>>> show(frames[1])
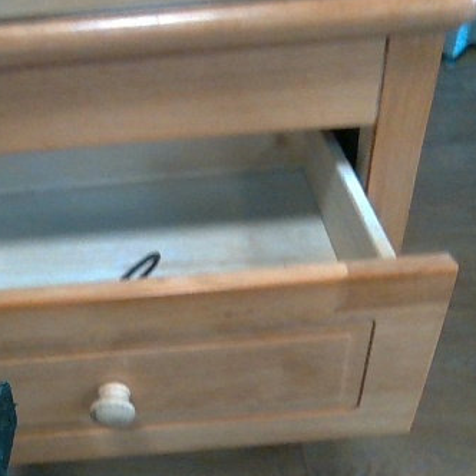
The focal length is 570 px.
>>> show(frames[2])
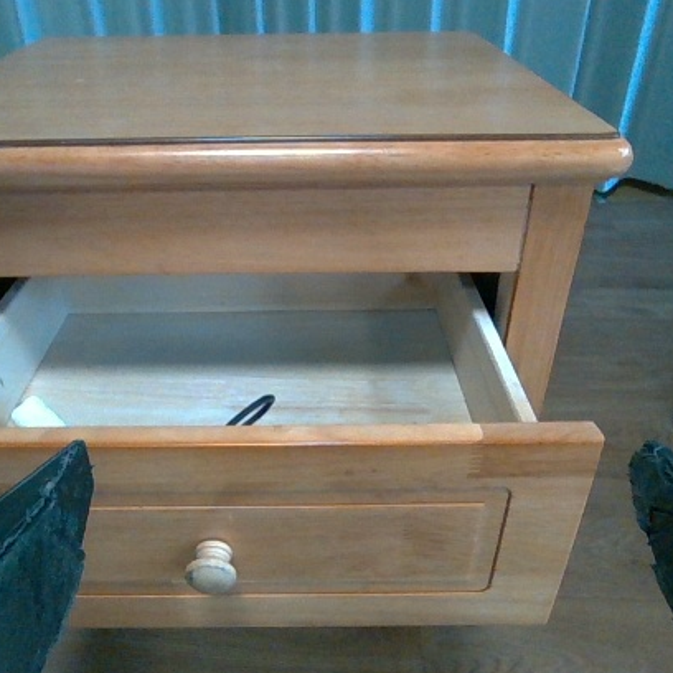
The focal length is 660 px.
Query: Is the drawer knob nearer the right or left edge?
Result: left
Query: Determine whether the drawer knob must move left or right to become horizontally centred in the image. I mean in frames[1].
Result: right
